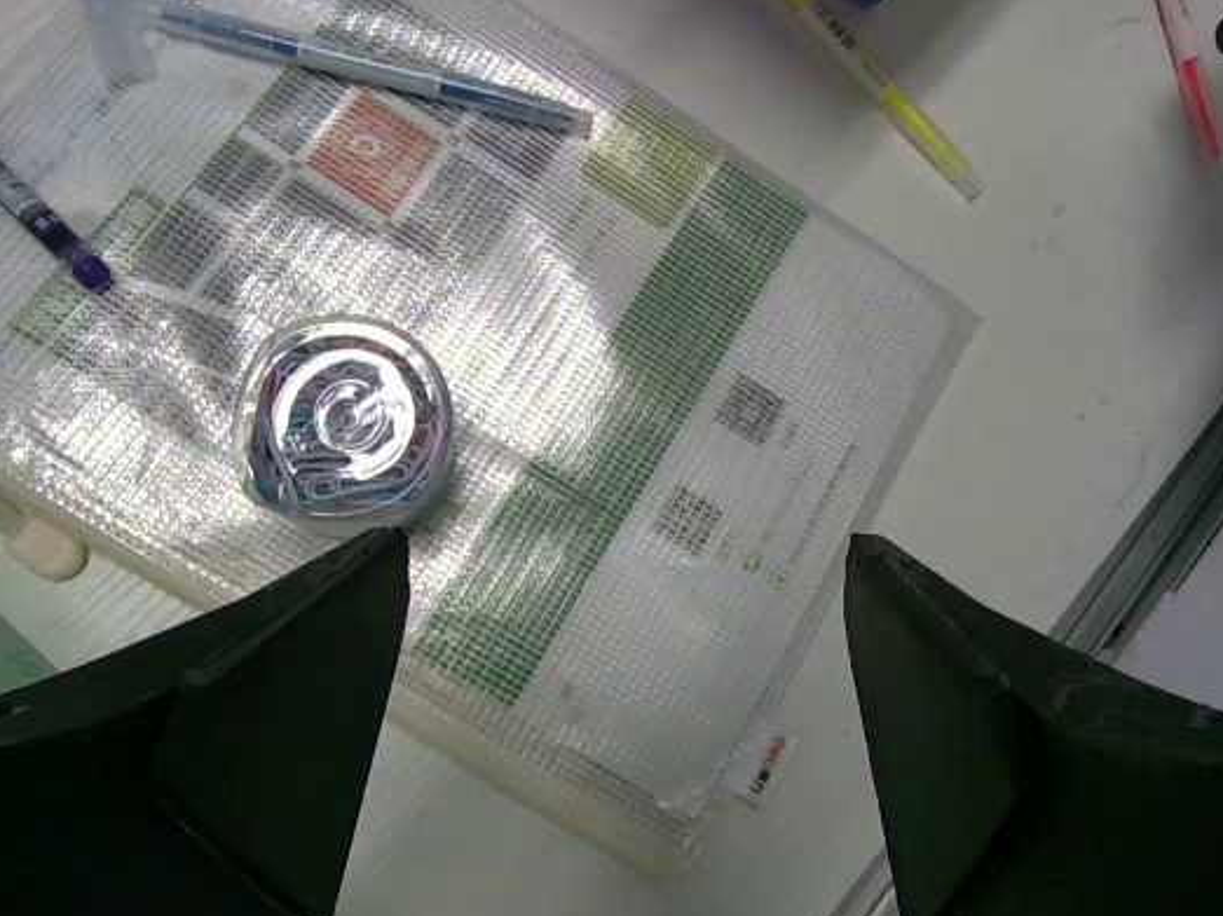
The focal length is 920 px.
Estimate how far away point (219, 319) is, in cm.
29.6
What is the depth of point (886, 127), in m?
0.365
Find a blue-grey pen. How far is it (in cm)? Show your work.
Position in the image: (268, 43)
Edges: (148, 11), (591, 122)
Size in the image = √((591 − 148)² + (122 − 11)²) = 457 px
Real size ≈ 15.3 cm
Depth = focal length × real size ÷ size in the image = 920 × 15.3 ÷ 457 = 30.8 cm
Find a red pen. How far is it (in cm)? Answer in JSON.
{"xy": [1196, 92], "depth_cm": 40.3}
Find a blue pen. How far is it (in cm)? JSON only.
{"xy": [113, 26], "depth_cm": 30.4}
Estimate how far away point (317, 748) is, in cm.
11.2
